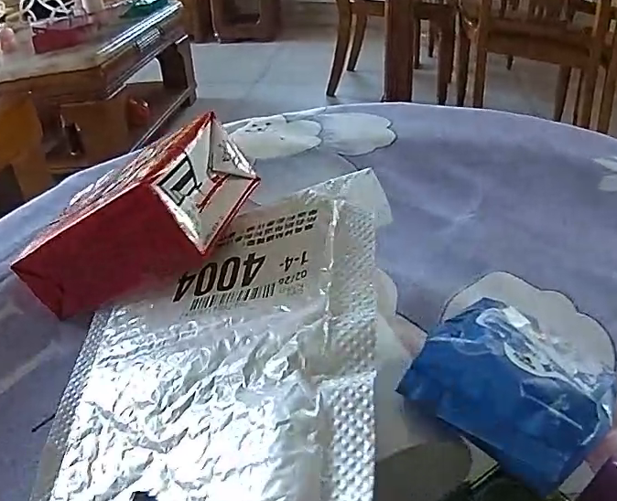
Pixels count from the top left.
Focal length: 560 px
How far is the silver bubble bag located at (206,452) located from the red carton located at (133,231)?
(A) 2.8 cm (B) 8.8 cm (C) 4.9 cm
(B)
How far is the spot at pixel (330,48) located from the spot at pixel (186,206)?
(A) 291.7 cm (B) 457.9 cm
(A)
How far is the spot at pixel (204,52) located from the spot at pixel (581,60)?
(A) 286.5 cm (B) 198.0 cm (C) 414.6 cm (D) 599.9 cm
(B)
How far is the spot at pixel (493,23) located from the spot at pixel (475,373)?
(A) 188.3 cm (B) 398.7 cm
(A)
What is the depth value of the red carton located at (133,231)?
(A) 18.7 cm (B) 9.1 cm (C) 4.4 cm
(A)
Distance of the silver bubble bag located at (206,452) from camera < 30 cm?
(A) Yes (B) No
(A)
